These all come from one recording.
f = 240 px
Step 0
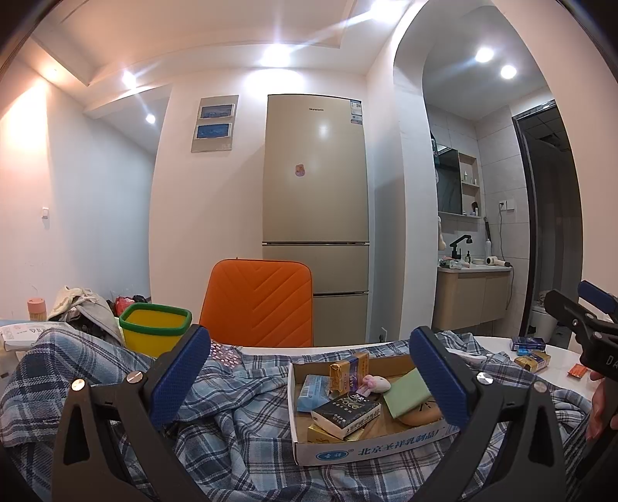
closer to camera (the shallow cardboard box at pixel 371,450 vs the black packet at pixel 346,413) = the shallow cardboard box
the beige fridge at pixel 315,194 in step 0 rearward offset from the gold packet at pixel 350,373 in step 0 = 80.1 cm
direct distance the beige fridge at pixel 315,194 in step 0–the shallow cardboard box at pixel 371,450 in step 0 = 106.0 cm
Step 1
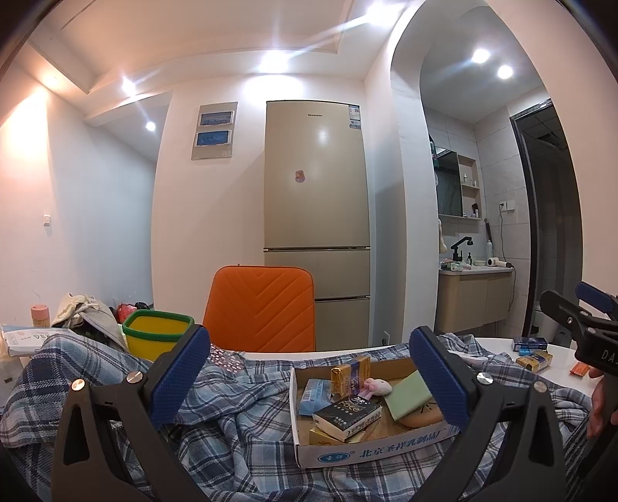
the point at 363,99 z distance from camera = 164.8 cm
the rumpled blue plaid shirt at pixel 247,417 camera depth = 25.9 cm
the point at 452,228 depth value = 175.1 cm
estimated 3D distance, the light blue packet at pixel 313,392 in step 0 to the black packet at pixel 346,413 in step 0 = 7.9 cm
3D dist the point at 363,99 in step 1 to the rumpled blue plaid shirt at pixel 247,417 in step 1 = 216.2 cm
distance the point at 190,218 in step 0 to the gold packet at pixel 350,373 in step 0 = 157.7 cm
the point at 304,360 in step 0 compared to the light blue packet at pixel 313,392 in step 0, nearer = the light blue packet at pixel 313,392 in step 0
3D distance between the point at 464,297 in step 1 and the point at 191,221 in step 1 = 194.1 cm
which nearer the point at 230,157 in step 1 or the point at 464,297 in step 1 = the point at 464,297 in step 1
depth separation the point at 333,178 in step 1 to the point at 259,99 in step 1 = 43.2 cm
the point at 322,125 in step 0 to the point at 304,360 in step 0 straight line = 111.1 cm
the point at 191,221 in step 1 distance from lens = 154.4 cm
